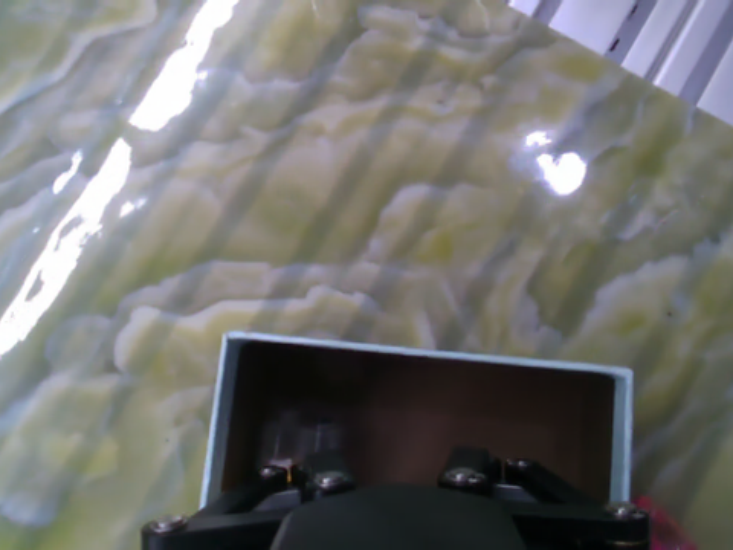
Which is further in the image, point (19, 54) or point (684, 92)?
point (19, 54)

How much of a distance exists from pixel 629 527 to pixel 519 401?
0.18 meters

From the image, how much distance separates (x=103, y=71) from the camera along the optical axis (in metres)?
0.34

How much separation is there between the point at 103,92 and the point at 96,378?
137 millimetres

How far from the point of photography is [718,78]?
0.32m

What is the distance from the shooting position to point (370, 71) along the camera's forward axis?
0.33m

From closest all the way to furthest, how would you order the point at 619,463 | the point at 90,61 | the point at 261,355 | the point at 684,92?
the point at 619,463 < the point at 261,355 < the point at 684,92 < the point at 90,61

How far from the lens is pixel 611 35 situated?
323 millimetres

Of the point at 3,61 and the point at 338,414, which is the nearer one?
the point at 338,414

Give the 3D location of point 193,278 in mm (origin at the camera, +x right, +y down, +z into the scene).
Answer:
(-80, 2, 327)

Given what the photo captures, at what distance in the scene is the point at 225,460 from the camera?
0.26 metres

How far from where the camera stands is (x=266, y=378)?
0.31 metres

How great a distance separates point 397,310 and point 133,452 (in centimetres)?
13.5

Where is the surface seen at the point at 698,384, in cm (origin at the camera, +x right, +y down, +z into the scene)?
(14.6, 4.8, 29.7)

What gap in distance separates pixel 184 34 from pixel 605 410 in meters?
0.26

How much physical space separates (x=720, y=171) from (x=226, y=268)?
23.2cm

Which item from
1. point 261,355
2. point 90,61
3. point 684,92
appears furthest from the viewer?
point 90,61

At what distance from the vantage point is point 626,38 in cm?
32.2

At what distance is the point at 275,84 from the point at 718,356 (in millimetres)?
239

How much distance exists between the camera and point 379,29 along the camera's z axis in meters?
0.33

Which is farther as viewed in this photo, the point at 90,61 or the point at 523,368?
the point at 90,61

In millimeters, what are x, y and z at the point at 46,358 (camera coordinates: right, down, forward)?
(-147, 38, 329)

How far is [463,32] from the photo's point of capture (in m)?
0.33
